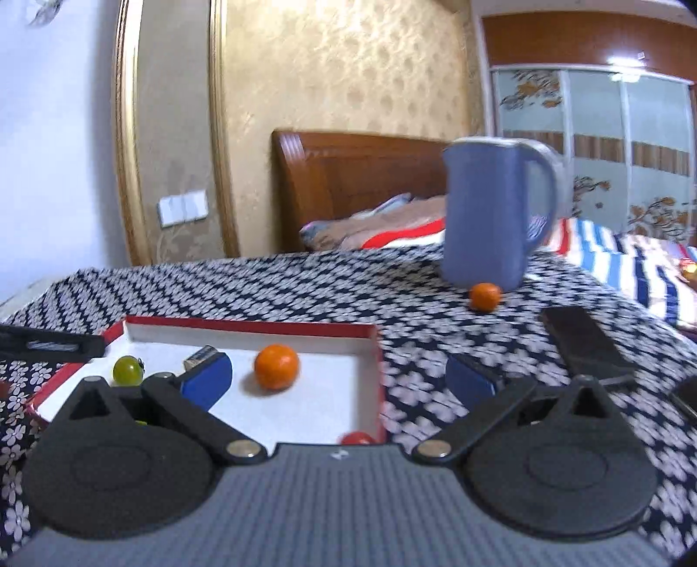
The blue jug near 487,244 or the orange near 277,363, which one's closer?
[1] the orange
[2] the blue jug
[1] the orange
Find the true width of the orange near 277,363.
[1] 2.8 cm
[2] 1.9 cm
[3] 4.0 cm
[3] 4.0 cm
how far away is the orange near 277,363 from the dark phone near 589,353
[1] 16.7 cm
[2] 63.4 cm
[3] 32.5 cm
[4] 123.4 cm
[3] 32.5 cm
